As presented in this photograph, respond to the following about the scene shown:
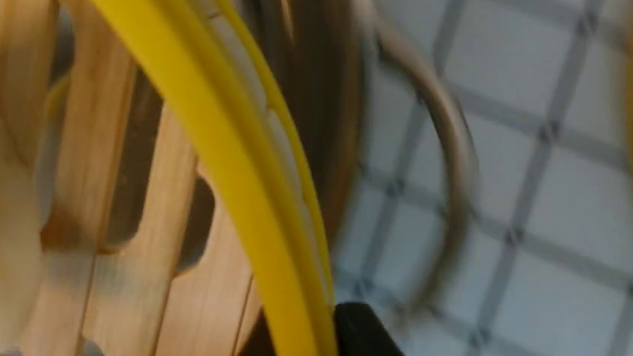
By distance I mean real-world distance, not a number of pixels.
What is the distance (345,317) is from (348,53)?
0.12 m

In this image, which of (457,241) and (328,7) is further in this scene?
(457,241)

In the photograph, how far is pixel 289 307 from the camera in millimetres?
74

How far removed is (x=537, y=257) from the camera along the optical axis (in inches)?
10.12

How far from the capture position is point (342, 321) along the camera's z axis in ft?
0.35

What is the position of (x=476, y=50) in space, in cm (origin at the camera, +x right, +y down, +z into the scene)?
(5.9, -4.7, 25.6)

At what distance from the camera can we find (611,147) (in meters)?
0.25

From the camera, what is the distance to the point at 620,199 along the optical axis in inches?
9.99

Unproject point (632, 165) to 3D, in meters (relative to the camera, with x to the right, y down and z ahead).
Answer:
(0.114, -0.004, 0.253)

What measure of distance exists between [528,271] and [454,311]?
0.03m

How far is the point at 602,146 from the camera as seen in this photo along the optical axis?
25.4cm

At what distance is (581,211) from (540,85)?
4.9 cm

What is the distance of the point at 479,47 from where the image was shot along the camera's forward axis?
0.838 feet

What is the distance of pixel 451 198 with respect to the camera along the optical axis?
259 millimetres

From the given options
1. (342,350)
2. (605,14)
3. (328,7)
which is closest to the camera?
(342,350)

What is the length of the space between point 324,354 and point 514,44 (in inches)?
7.94

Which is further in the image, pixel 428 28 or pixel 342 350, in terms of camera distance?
pixel 428 28

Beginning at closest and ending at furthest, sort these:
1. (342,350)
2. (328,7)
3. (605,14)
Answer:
(342,350), (328,7), (605,14)

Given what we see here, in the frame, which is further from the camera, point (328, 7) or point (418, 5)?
point (418, 5)

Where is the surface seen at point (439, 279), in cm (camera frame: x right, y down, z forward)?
(4.7, 3.8, 26.0)

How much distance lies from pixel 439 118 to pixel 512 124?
2.7 cm

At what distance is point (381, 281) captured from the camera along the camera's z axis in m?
0.26

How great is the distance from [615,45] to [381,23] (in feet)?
0.28
